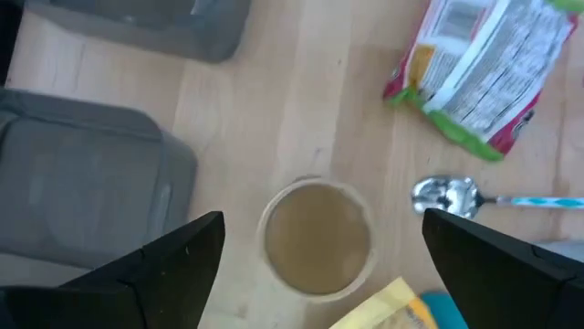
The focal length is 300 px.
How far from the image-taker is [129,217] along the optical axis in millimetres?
253

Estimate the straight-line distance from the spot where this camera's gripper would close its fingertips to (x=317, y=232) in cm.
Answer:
3.5

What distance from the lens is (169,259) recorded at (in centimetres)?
7.0

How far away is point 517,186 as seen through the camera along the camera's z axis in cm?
24.6

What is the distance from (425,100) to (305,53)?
0.11 m

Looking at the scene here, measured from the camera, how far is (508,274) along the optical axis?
68mm

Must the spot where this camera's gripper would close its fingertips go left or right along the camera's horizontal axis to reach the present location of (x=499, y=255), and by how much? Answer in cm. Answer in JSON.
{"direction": "right", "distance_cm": 4.0}

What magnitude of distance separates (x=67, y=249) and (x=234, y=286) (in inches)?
5.85

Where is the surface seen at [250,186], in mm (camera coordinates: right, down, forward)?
(-37, 16, 253)

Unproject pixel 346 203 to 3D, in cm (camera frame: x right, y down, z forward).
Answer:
(2.5, 1.7, 14.4)

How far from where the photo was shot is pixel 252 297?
9.69 inches

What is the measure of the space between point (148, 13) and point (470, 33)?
0.27m

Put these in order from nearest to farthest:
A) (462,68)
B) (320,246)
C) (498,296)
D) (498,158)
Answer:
(498,296), (320,246), (462,68), (498,158)

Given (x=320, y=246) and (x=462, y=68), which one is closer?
(x=320, y=246)

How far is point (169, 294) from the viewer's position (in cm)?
7.0

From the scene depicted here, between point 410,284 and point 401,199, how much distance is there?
7.0 cm

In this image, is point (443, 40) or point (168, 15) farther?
point (168, 15)

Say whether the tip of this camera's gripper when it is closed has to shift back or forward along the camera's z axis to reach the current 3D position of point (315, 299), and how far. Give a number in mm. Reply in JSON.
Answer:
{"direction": "forward", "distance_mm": 30}

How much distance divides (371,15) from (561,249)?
0.25 metres

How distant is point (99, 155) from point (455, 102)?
0.984ft

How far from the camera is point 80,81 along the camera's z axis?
263 mm

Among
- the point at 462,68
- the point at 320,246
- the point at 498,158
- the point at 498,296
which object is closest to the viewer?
the point at 498,296

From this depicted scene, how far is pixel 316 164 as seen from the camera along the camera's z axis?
25.2 centimetres

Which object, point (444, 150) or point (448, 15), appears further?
point (444, 150)

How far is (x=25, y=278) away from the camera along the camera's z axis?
25.0cm

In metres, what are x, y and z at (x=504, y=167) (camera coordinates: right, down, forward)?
(0.178, 0.000, 0.248)

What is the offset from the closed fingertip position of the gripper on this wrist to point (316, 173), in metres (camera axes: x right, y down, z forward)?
(0.008, -0.014, 0.142)
